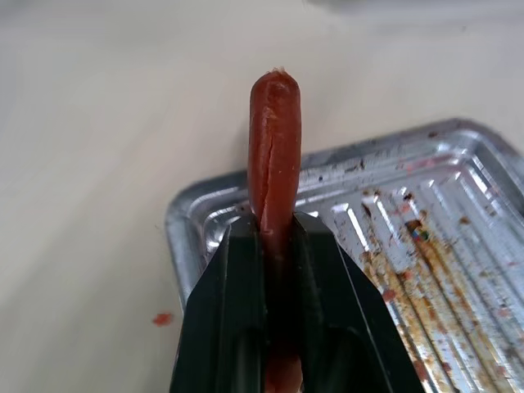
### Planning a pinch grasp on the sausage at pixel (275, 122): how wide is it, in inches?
0.6 inches

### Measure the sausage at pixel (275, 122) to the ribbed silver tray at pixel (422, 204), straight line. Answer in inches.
2.9 inches

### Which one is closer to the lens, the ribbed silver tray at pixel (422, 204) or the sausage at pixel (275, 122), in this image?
the sausage

